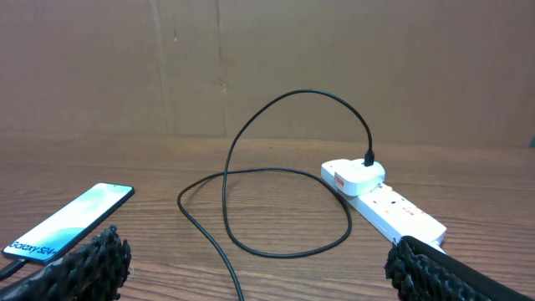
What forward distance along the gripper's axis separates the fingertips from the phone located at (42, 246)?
18.0 centimetres
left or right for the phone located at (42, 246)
Left
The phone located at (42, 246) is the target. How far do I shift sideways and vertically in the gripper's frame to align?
27.9 centimetres to the left and 17.8 centimetres down
